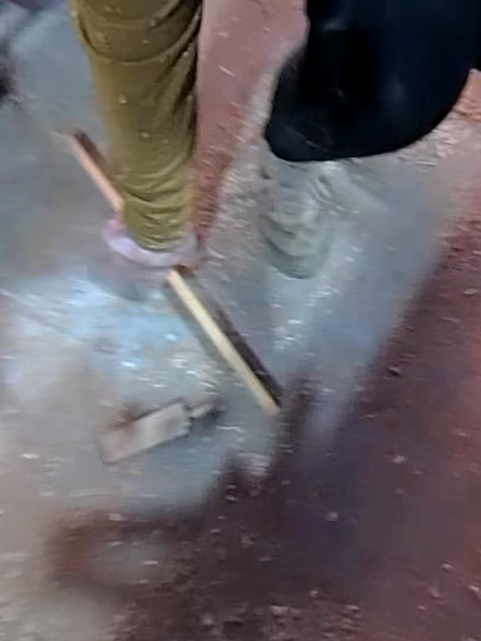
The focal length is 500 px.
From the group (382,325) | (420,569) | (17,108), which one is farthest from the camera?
(17,108)

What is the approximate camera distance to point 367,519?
2.038 feet

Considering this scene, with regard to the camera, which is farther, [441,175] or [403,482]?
[441,175]

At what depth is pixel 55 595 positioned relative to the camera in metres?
0.610

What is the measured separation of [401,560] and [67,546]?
414 mm

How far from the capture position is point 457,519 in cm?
62.1

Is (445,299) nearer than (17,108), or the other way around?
(445,299)

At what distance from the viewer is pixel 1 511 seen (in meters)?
0.649

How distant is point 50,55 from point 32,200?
0.250m

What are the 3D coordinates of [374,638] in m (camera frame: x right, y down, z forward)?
(0.162, 0.384, 0.591)

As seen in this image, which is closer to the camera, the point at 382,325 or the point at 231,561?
the point at 231,561

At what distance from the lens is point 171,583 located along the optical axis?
24.05 inches

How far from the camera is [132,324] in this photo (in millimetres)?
702

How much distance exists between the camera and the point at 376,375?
0.677 m

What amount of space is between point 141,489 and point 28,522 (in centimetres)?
14.9

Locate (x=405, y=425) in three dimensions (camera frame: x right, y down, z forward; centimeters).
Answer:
(22.0, 14.0, 65.6)

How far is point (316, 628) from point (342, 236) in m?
0.512

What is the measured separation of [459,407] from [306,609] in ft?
1.061

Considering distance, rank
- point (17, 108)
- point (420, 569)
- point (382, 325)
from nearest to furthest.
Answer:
point (420, 569) < point (382, 325) < point (17, 108)

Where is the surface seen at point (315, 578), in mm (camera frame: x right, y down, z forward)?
(94, 319, 610)

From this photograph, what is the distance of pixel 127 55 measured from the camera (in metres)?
0.329

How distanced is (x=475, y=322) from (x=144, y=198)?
1.576ft

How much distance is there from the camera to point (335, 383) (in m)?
0.672
